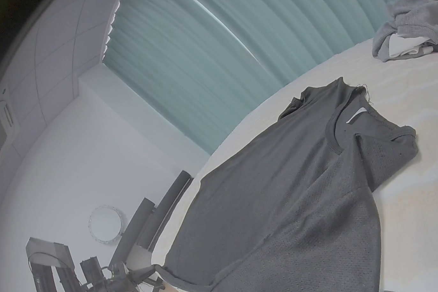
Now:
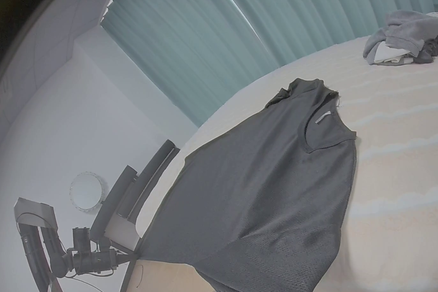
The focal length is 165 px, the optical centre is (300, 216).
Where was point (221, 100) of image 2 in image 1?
[230, 127]
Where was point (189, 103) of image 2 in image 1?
[199, 133]
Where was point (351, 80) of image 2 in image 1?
[370, 79]
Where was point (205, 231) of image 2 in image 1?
[210, 290]
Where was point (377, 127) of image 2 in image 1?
[434, 130]
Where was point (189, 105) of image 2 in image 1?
[200, 134]
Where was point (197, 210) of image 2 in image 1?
[202, 257]
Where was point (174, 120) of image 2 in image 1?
[187, 150]
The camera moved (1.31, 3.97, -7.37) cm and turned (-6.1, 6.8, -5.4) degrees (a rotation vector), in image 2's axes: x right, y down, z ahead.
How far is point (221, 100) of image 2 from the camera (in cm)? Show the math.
Same point in image 1: (230, 127)
Lens distortion: too large to triangulate
Depth by eye ≈ 172.6 cm
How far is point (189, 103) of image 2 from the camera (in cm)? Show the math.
Same point in image 1: (199, 133)
Lens distortion: too large to triangulate
Depth by eye ≈ 176.8 cm
